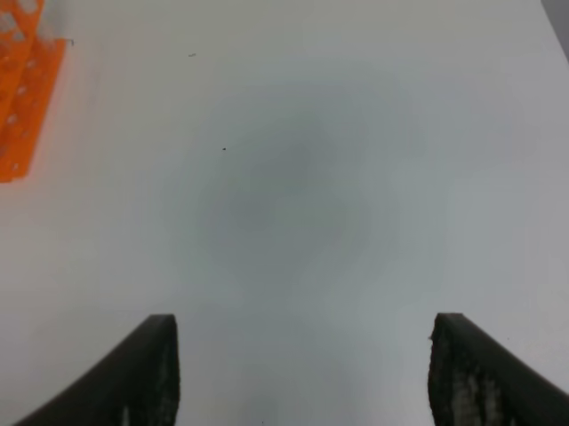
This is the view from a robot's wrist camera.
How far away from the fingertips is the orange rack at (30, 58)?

About 0.444 meters

